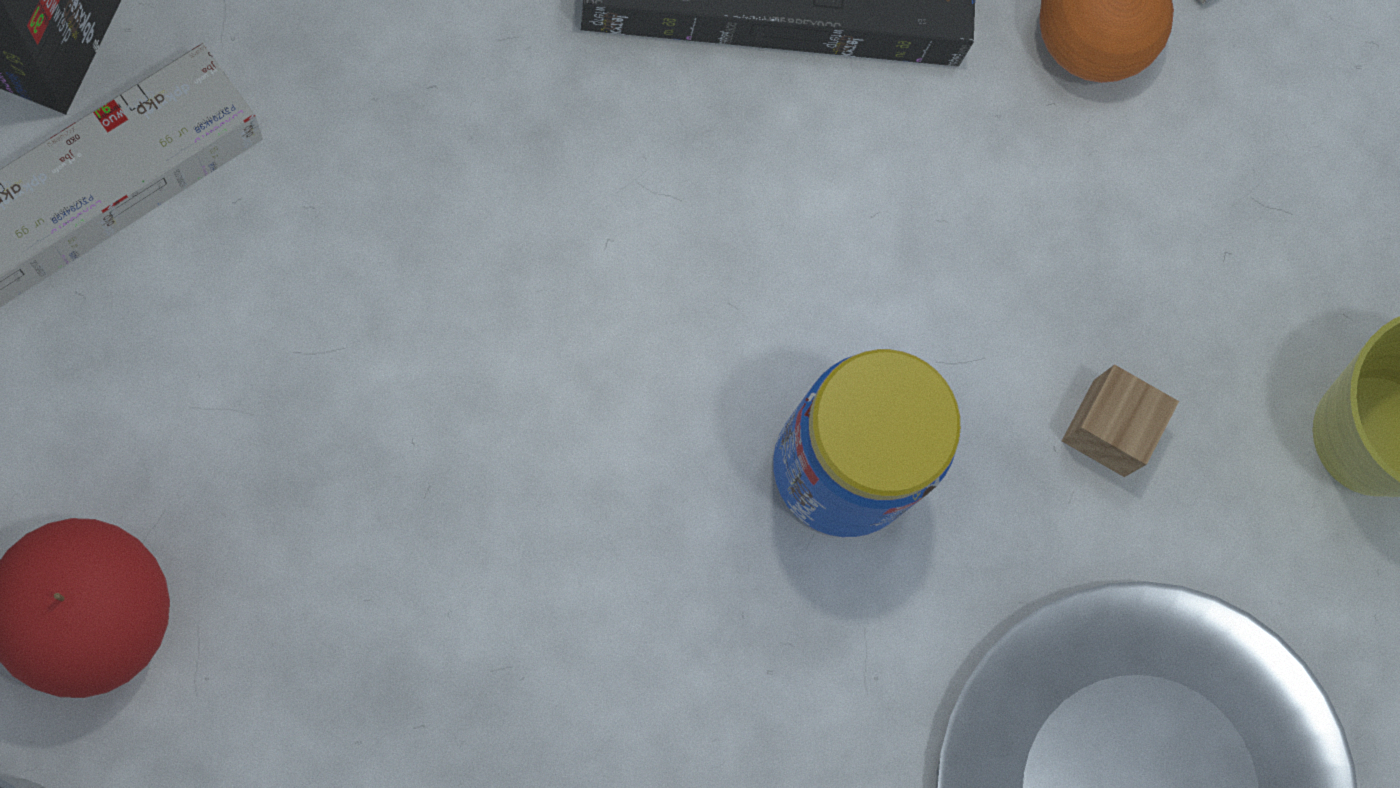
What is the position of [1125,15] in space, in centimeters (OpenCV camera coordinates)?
(20.6, -18.3, 102.3)

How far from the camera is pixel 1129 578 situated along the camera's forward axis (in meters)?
1.026

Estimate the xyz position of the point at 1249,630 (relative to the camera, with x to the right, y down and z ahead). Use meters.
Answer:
(0.263, 0.113, 1.010)

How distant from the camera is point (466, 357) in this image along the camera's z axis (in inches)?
39.97

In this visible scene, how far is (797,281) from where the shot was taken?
40.94 inches

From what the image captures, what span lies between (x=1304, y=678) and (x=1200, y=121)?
28.6cm

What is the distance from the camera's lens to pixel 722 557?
3.306 feet

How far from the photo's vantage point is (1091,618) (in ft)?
3.299

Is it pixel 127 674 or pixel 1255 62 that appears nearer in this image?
pixel 127 674

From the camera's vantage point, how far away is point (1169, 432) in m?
1.043

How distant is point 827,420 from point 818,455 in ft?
0.053

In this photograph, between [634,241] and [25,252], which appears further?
[634,241]

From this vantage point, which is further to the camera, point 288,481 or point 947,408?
point 288,481

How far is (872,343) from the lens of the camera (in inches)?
40.84

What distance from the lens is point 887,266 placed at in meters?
1.046

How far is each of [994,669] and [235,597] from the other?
357mm

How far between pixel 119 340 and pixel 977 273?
0.418 metres

